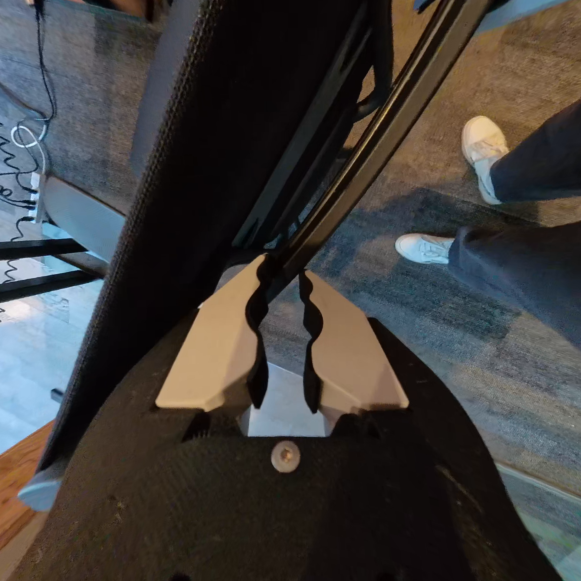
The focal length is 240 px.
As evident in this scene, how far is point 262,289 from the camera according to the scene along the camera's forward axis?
0.358ft

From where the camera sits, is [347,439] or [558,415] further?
[558,415]

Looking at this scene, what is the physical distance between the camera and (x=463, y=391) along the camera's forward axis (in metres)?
1.07

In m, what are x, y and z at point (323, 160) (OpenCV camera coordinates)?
(0.053, -0.207, 0.388)

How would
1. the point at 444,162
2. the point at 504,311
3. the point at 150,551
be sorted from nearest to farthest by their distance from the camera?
the point at 150,551 → the point at 444,162 → the point at 504,311

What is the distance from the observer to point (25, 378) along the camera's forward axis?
1817mm

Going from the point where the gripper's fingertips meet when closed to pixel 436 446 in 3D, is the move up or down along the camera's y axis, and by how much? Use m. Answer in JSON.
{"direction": "down", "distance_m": 0.050}

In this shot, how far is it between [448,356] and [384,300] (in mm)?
363

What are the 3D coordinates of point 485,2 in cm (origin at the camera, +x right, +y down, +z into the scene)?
(7.2, -10.6, 9.0)

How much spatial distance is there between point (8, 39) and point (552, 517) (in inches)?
131.46

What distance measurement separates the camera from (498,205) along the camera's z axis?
2.818 ft

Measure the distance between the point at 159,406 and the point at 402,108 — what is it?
143 millimetres

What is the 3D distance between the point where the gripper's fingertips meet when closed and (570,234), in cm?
44.4

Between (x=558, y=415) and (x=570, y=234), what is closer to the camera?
(x=570, y=234)

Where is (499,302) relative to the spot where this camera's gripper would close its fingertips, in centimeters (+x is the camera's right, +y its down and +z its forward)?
(80.7, 6.1, 78.9)

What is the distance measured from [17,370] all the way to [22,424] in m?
0.57

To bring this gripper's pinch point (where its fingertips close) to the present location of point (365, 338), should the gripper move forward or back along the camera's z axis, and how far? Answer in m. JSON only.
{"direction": "back", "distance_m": 0.069}

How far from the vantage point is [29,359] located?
1.74 metres

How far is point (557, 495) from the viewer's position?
1.08m

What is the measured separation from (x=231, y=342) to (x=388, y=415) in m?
0.05

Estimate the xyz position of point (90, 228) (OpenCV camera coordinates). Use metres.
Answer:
(-0.470, -0.145, 0.572)

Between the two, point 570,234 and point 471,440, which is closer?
point 471,440

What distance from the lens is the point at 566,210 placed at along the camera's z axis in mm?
817

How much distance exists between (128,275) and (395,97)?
0.445 ft

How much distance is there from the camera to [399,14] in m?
0.78

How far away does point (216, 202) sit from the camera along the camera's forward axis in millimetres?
117

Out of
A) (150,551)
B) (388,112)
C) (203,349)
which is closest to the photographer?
(150,551)
